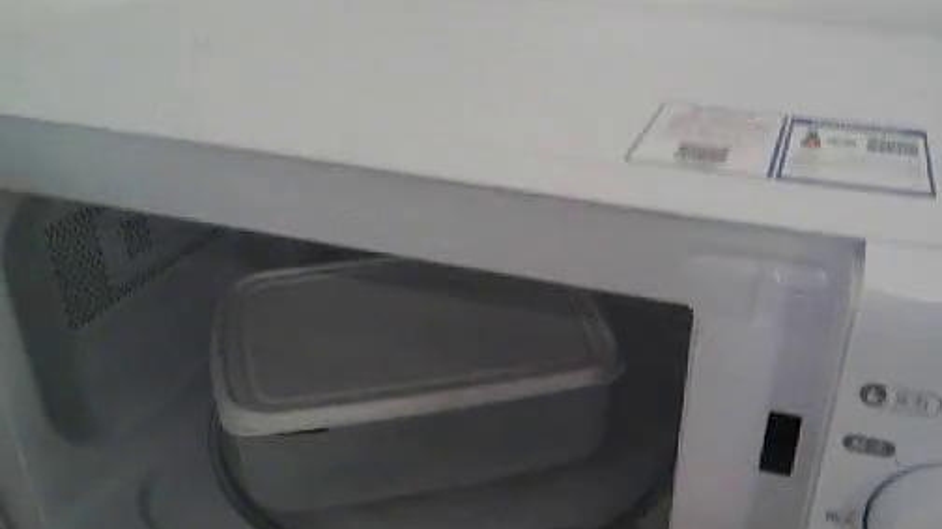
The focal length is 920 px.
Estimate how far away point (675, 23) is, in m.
0.487
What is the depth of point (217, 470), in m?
0.456
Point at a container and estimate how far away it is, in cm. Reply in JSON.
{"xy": [380, 378], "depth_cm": 43.0}
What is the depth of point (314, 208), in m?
0.290
